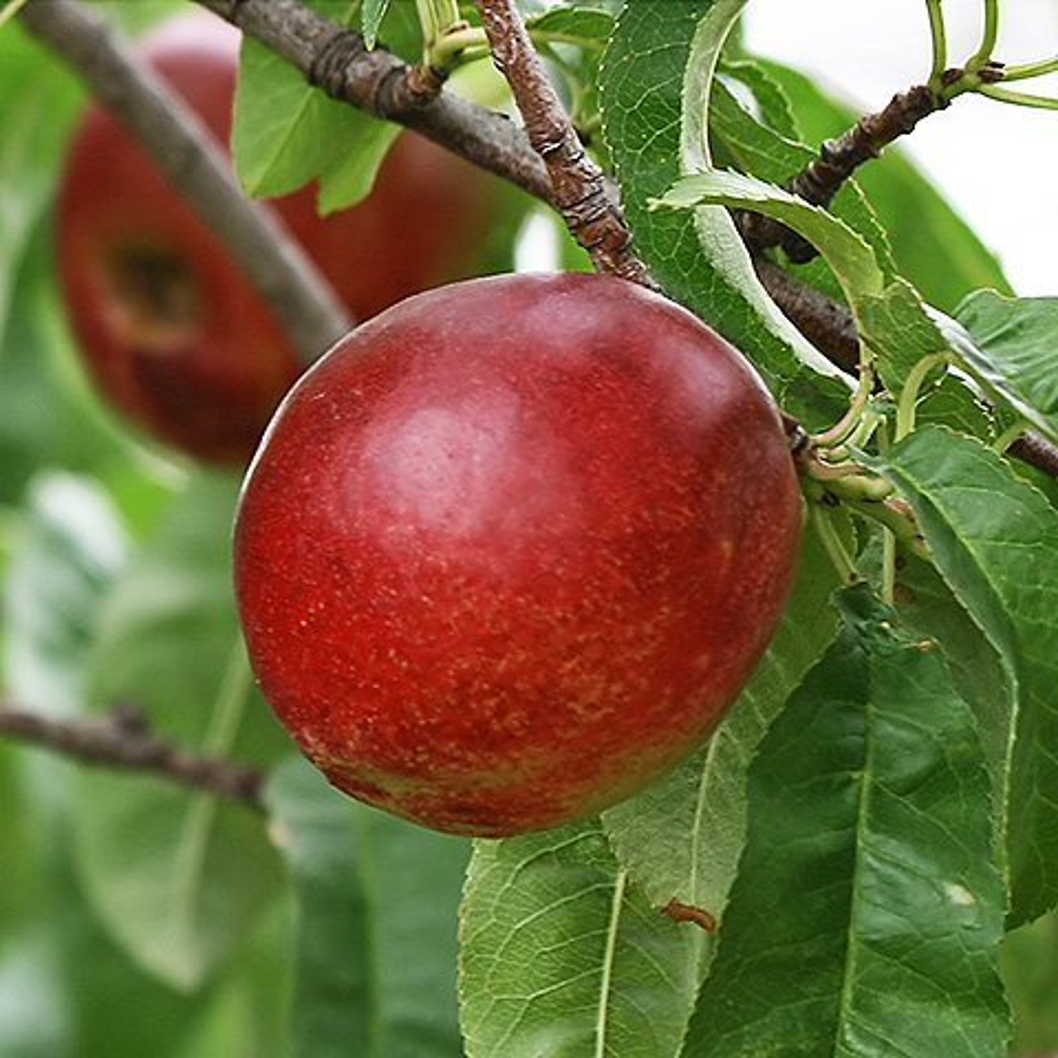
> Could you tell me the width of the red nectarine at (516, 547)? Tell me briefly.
roughly 6.2 centimetres
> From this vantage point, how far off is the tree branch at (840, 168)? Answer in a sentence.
The camera is 34.0 centimetres from the tree branch at (840, 168).
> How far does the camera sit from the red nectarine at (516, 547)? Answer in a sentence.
The camera is 29.5 centimetres from the red nectarine at (516, 547).
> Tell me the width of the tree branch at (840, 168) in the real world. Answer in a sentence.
My estimate is 0.5 centimetres.
